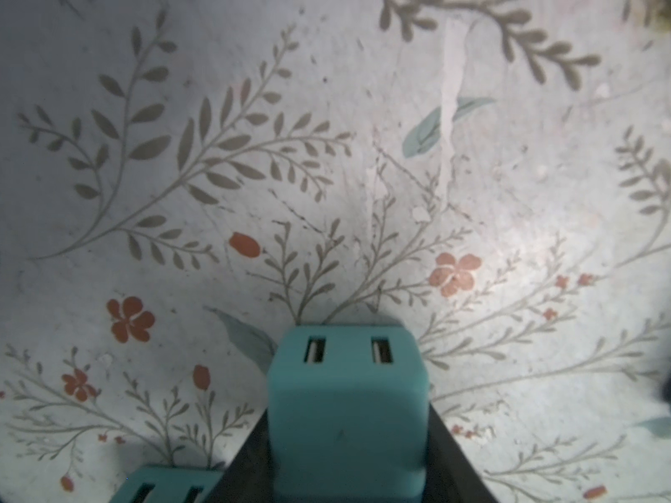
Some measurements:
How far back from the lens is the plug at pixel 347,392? 2.6 inches.
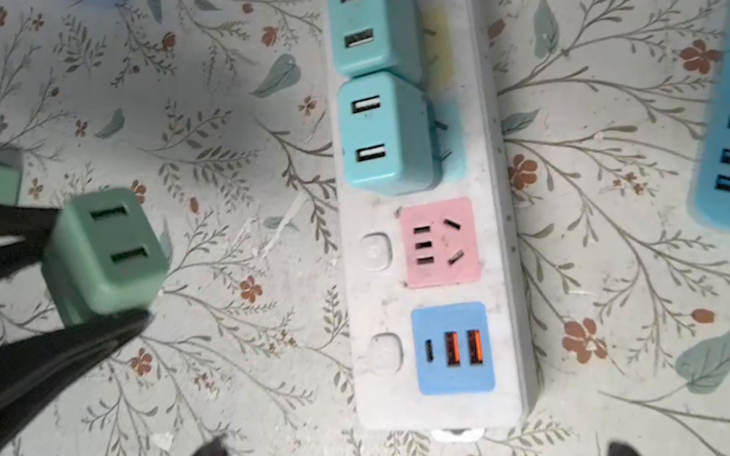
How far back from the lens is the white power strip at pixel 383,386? 10.0 inches.
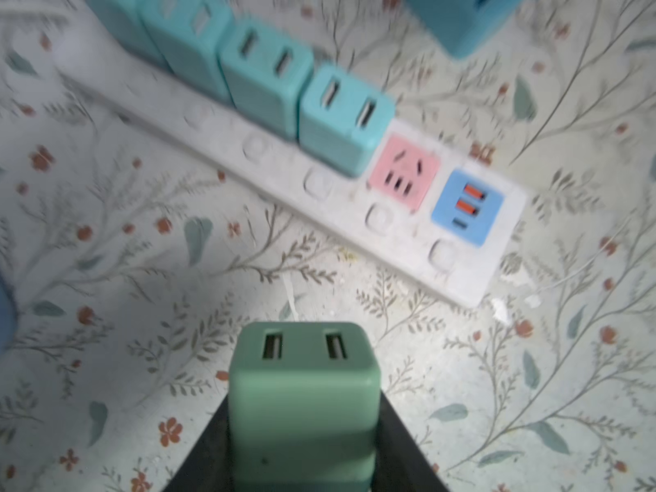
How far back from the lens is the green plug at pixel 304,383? 2.7 inches.
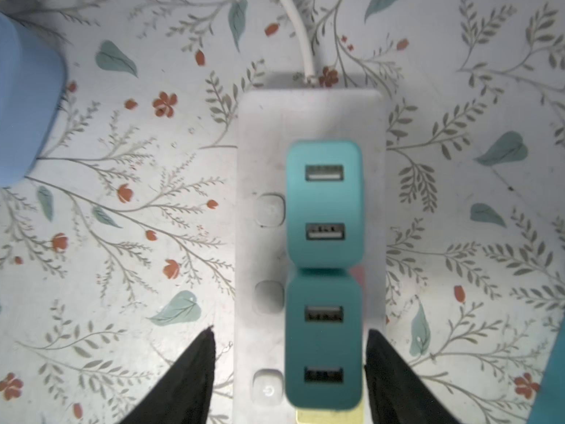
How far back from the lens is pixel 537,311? 5.7 inches.
